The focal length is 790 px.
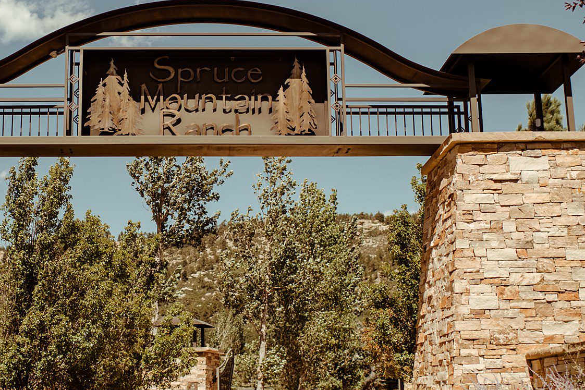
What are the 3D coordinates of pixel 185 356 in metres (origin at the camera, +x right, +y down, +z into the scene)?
(-2.88, 4.32, 21.25)

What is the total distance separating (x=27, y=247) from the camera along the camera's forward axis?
60.7 ft

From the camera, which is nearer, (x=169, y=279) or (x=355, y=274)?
(x=169, y=279)

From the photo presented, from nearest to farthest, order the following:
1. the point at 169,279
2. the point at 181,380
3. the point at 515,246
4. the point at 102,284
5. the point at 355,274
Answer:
the point at 515,246
the point at 102,284
the point at 181,380
the point at 169,279
the point at 355,274

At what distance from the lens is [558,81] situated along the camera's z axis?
45.5 ft

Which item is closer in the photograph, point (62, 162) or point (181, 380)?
point (62, 162)

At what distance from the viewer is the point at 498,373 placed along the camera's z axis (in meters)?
11.9

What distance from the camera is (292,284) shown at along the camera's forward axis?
110 ft

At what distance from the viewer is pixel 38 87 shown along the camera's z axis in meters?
12.6

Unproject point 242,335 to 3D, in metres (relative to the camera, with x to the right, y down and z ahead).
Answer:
(-2.67, 7.36, 42.13)

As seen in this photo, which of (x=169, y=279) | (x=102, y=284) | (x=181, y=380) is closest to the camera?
(x=102, y=284)

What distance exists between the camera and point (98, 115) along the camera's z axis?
12545 mm

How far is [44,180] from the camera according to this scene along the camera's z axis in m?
19.1

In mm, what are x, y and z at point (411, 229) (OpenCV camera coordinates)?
(2747, 786, 19230)

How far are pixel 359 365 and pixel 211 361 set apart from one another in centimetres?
1387

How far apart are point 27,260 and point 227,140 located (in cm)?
813

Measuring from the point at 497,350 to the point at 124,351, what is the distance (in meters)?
10.1

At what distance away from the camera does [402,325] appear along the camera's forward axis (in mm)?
19446

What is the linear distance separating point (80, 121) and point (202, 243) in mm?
24293

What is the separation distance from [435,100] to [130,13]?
5.31 m

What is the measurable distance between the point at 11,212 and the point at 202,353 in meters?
8.63

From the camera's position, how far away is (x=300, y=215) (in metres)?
34.1

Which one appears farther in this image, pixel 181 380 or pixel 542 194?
pixel 181 380
